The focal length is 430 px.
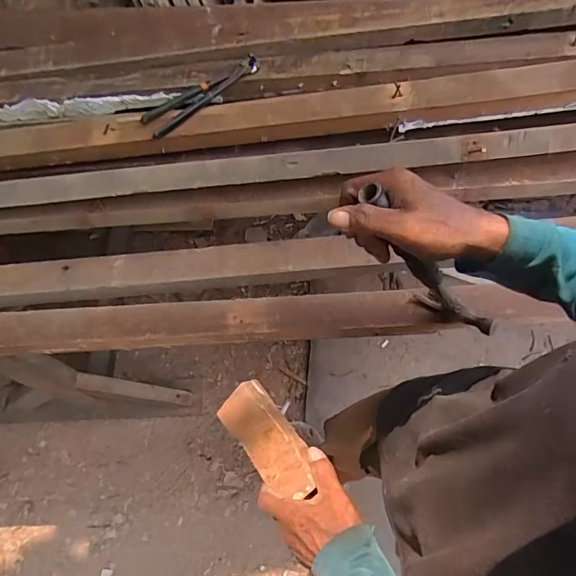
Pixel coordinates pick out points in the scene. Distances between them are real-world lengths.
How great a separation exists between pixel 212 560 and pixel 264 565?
0.480 feet

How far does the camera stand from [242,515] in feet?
4.028

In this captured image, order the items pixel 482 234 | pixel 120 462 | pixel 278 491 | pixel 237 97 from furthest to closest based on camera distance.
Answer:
pixel 120 462, pixel 237 97, pixel 278 491, pixel 482 234

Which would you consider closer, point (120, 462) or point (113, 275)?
point (113, 275)

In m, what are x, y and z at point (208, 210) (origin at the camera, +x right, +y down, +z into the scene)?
(-0.140, -0.137, 0.754)

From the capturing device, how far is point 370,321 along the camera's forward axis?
2.092 feet

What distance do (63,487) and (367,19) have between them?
1.433 m

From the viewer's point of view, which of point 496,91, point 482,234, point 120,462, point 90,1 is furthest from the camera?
point 120,462

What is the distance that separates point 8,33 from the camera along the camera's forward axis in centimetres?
90.4

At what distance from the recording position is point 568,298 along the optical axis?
0.383m

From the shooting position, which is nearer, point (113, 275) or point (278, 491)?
point (278, 491)

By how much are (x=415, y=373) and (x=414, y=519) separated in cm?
95.0

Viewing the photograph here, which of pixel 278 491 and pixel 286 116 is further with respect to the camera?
pixel 286 116

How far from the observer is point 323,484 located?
47.9 cm

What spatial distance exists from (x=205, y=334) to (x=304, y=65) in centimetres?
48.9

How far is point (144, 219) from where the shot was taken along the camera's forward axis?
2.558 feet

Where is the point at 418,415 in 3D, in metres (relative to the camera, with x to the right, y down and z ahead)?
(0.162, 0.160, 0.535)

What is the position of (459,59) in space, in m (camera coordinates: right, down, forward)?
(0.290, -0.386, 0.726)

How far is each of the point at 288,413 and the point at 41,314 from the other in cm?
84.4

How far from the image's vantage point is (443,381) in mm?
569

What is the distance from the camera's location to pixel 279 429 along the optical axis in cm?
51.3

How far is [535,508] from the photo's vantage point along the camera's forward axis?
9.64 inches

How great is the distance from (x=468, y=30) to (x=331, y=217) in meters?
0.575
